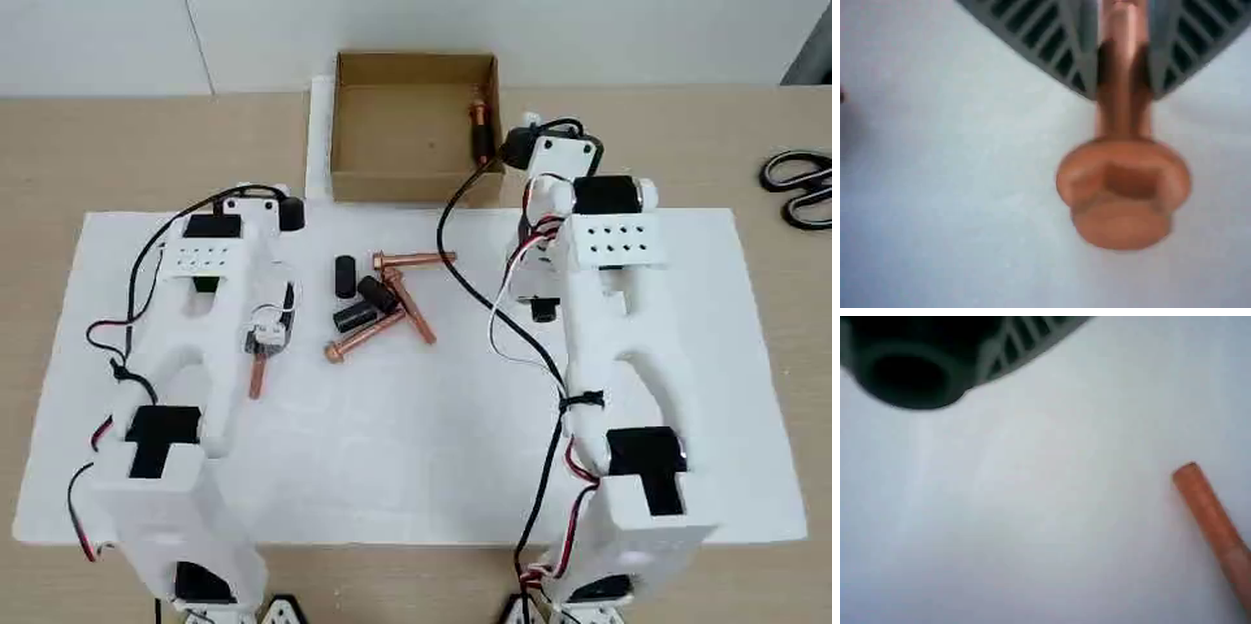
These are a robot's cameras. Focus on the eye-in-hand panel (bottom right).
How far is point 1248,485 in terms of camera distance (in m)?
0.199

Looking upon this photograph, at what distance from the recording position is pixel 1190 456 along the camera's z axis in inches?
7.68

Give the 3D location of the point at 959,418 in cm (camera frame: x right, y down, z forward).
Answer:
(-5.6, -3.2, 19.7)

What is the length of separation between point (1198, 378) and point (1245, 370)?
0.093 feet

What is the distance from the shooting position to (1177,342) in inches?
6.94

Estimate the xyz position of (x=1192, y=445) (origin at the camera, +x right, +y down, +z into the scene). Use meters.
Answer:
(0.100, -0.013, 0.193)

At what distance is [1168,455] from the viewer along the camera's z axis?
196 millimetres

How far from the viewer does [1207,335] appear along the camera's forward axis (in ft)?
0.571

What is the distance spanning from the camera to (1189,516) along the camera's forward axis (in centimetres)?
20.8

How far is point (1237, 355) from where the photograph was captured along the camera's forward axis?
176 millimetres

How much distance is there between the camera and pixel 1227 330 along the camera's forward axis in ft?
0.566

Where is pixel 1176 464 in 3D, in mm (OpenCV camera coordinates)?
(91, -1, 197)

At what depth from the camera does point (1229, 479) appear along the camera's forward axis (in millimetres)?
198
